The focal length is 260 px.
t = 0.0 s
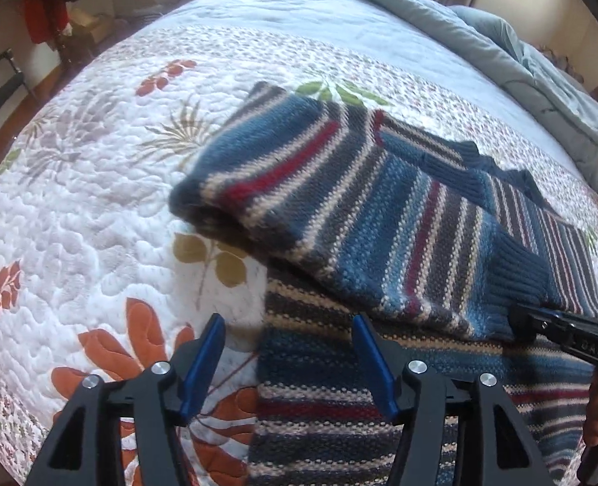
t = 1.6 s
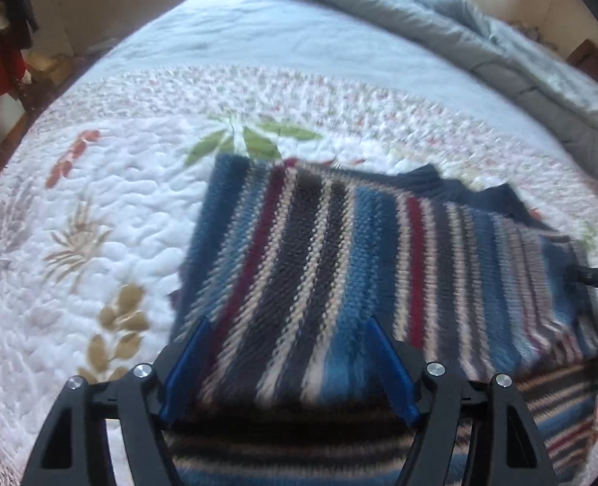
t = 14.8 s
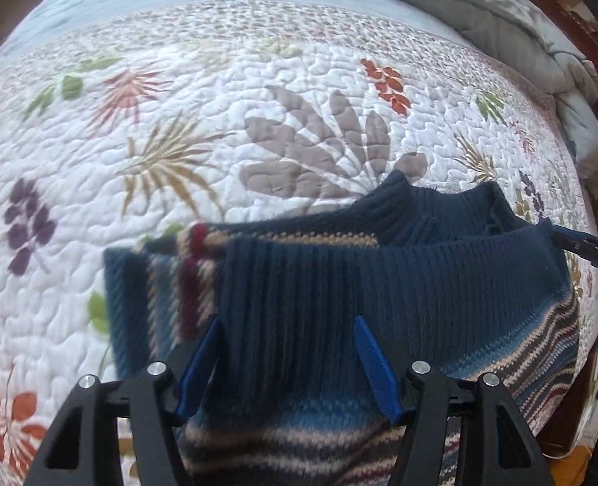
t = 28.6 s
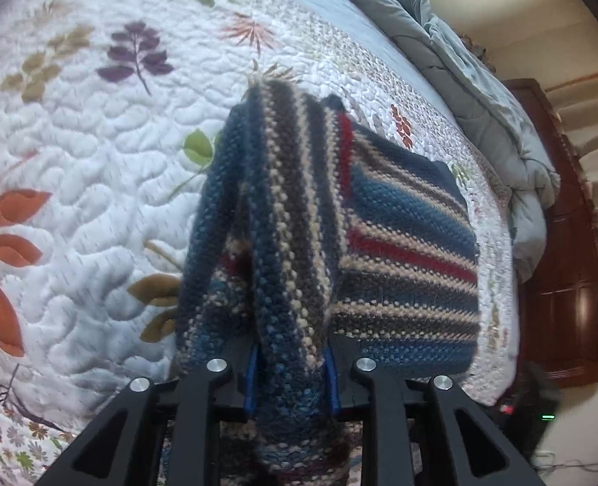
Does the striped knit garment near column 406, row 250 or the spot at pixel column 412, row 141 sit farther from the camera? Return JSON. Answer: {"estimate": "spot at pixel column 412, row 141"}
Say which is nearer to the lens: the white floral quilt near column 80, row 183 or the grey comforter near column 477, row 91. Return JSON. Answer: {"estimate": "white floral quilt"}
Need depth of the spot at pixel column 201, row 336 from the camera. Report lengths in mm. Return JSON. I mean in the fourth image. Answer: {"estimate_mm": 107}
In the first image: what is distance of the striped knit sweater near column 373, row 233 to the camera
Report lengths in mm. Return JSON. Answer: {"estimate_mm": 164}
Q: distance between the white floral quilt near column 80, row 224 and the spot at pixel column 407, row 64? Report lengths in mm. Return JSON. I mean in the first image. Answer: {"estimate_mm": 582}
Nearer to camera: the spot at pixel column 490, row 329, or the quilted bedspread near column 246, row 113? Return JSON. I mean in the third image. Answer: {"estimate": "spot at pixel column 490, row 329"}
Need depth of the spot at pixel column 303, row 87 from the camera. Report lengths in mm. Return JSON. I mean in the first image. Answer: {"estimate_mm": 263}
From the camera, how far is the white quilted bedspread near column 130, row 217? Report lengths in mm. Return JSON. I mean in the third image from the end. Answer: {"estimate_mm": 179}
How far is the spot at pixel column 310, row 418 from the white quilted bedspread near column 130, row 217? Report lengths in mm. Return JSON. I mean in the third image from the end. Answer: {"estimate_mm": 200}
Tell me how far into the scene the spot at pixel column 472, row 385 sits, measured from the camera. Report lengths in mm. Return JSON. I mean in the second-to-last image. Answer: {"estimate_mm": 65}
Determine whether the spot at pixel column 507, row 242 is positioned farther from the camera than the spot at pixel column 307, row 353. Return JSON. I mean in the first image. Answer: {"estimate": true}
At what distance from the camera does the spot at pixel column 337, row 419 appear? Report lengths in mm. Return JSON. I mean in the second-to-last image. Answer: {"estimate_mm": 104}
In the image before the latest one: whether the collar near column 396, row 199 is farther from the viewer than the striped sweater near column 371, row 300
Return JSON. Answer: {"estimate": true}
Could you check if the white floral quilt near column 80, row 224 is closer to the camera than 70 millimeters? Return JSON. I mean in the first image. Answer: {"estimate": false}
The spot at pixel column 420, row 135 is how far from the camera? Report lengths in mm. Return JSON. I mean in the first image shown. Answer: {"estimate_mm": 242}
